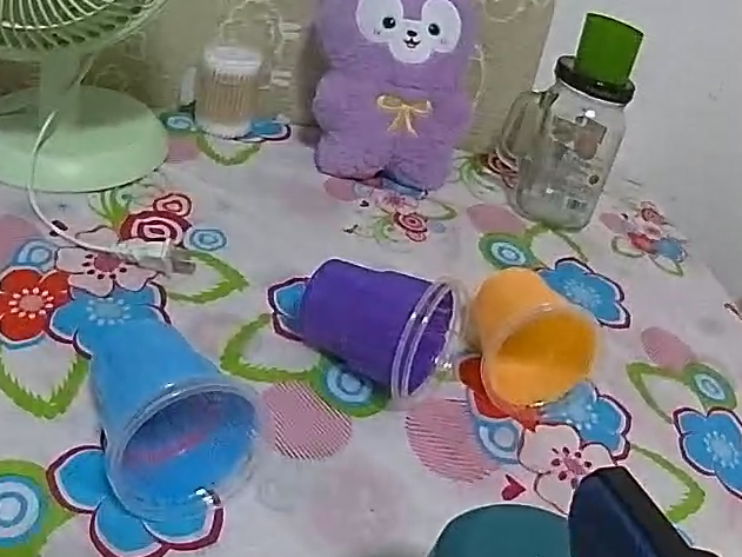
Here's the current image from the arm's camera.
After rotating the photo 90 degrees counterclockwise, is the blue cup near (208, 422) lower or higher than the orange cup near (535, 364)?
lower
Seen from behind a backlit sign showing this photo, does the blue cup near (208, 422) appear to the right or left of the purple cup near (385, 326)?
right
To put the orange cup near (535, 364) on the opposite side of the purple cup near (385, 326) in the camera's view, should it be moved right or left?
left
